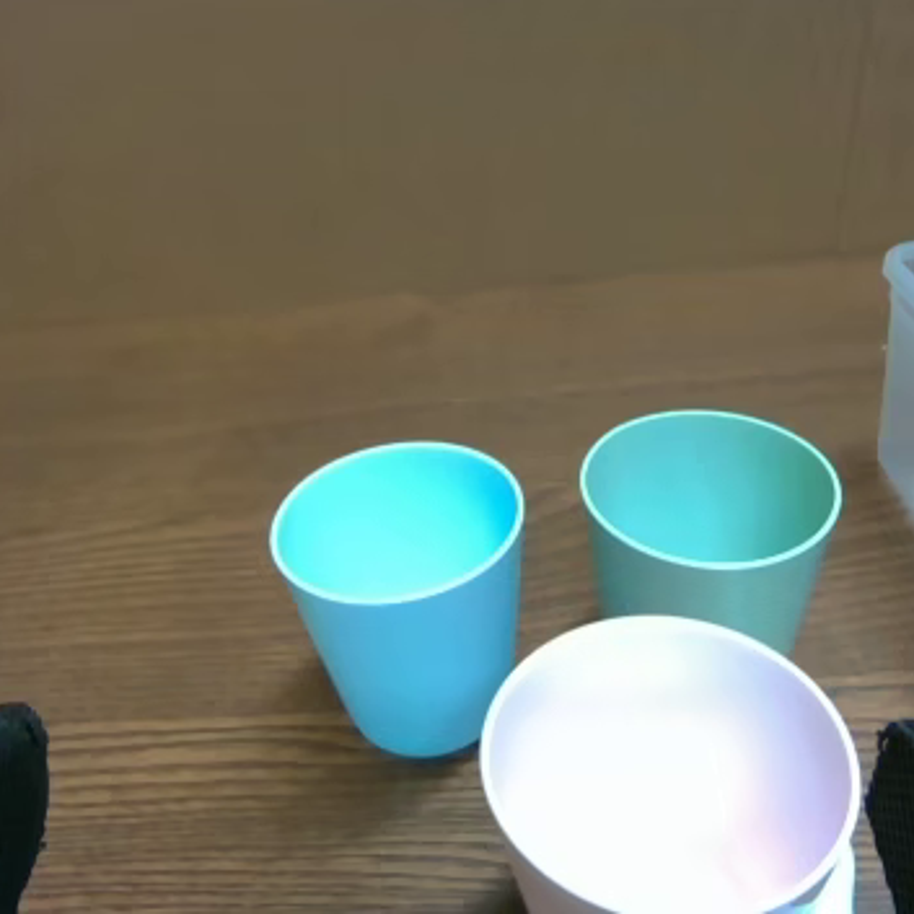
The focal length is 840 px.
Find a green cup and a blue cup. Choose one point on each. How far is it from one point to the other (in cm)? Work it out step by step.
Green cup: pixel (713, 495), depth ≈ 29.4 cm
Blue cup: pixel (397, 524), depth ≈ 29.0 cm
Difference in the image plane ≈ 11.0 cm
Depth difference = 29.4 - 29.0 = 0.4 cm
Distance = √(difference in the image plane² + depth difference²) = √(11.0² + 0.4²) = 11.0 cm
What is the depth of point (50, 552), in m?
0.39
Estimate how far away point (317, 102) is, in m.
0.53
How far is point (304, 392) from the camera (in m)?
0.50
